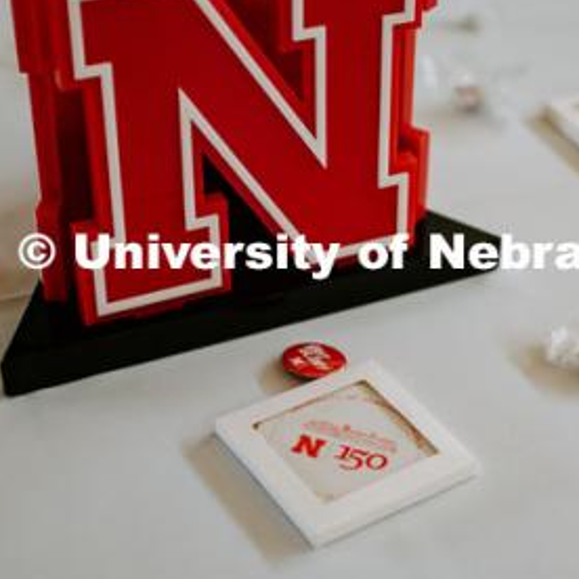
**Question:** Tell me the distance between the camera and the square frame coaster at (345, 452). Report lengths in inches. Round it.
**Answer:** Looking through the camera, the square frame coaster at (345, 452) is about 35 inches away.

